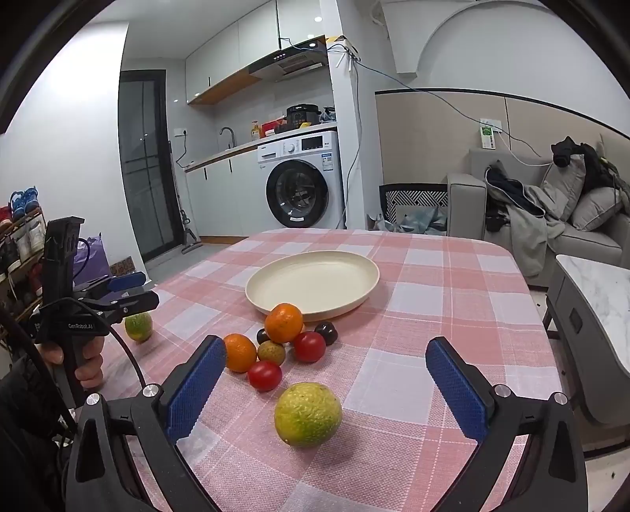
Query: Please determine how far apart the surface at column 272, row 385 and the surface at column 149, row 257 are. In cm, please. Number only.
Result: 289.7
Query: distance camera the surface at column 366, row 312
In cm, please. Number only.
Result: 30.0
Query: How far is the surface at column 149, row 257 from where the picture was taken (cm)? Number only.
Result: 226.3
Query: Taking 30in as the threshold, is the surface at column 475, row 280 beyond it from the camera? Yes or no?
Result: No
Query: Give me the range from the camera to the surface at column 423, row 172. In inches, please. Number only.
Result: 82.9
